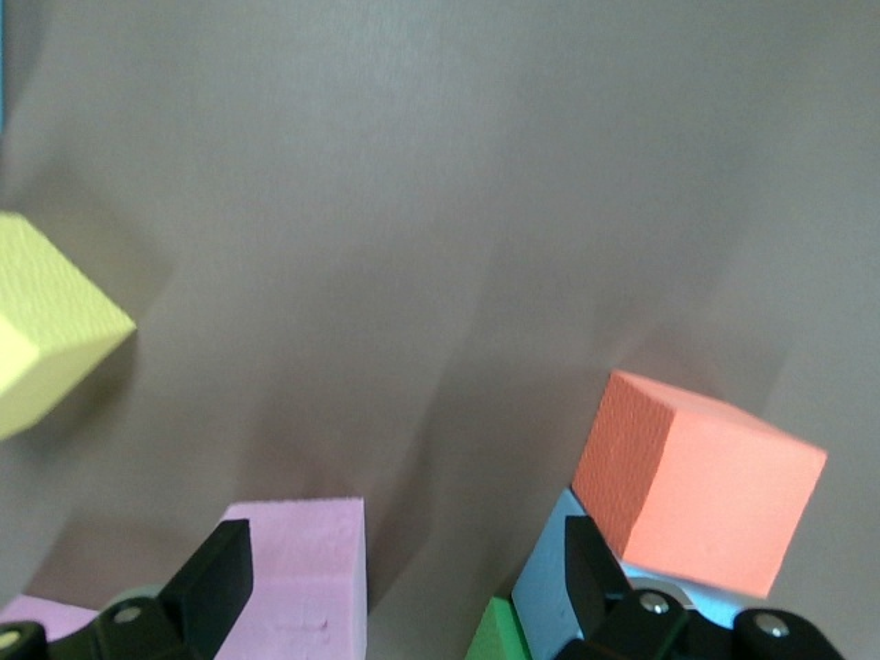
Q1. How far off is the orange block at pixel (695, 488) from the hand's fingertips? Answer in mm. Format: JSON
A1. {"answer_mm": 102}

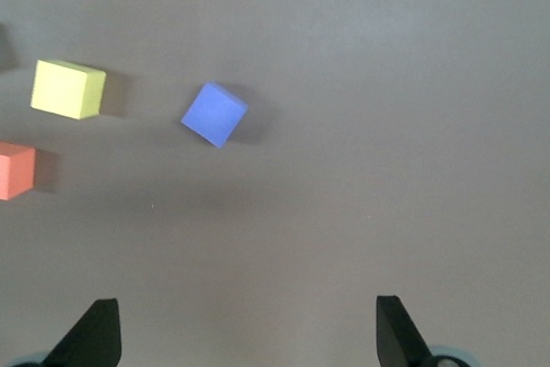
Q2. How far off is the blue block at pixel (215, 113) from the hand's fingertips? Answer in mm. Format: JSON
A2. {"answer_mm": 399}

